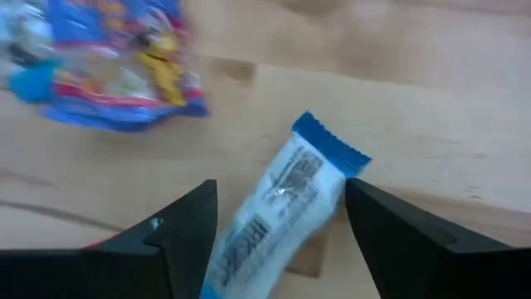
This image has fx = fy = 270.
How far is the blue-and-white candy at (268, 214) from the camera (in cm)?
10.7
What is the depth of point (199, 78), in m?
0.125
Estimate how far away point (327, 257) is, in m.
0.114
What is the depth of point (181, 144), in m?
0.124
